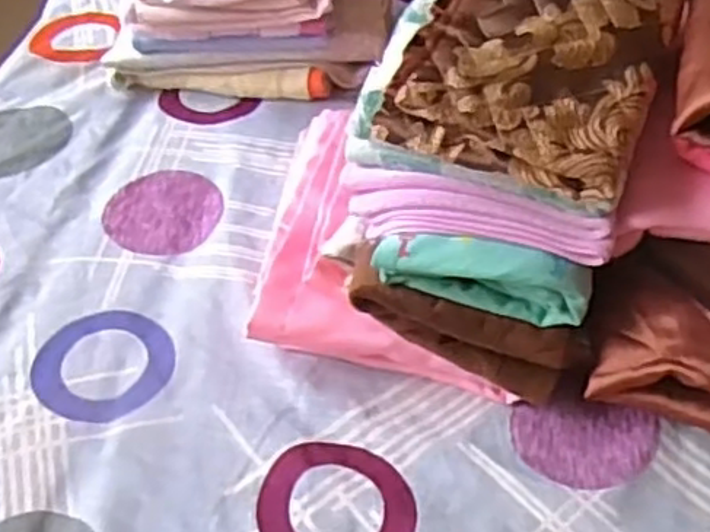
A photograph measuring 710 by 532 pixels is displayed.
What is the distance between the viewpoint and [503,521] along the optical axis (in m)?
0.54

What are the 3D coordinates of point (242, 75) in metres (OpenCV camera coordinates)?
(-0.098, -0.169, 0.787)

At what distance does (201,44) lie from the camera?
759mm

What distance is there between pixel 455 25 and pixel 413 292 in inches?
6.46

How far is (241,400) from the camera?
601 mm

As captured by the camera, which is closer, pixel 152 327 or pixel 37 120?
pixel 152 327

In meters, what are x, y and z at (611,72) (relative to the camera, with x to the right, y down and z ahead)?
(0.150, -0.113, 0.507)

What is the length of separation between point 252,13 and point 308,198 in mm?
182

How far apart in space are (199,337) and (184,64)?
10.83 inches

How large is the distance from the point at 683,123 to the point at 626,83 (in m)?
0.05

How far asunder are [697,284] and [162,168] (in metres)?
0.44

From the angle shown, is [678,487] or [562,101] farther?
[678,487]

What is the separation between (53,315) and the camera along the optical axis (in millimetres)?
659

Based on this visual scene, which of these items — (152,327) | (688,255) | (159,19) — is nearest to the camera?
(688,255)

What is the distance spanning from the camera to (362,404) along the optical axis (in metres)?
0.59

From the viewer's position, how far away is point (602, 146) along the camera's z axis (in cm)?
48.4

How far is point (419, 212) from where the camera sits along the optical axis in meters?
0.55

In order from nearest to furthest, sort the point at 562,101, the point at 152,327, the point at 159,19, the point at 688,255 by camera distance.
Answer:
the point at 562,101, the point at 688,255, the point at 152,327, the point at 159,19

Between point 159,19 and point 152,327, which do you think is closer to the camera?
point 152,327

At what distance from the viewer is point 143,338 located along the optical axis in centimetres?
64.0

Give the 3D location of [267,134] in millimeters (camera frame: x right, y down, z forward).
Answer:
(-75, -115, 778)

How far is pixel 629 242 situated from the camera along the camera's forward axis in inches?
21.54

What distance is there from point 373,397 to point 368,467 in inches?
1.97
